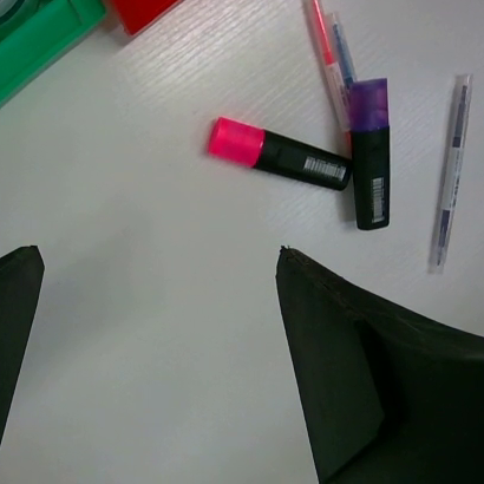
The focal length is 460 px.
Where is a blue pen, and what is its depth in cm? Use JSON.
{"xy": [338, 32], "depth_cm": 31.6}
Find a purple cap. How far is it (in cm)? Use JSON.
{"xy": [368, 97], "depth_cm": 30.6}
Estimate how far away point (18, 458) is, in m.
0.341
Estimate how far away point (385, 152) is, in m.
0.317
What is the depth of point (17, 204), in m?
0.306
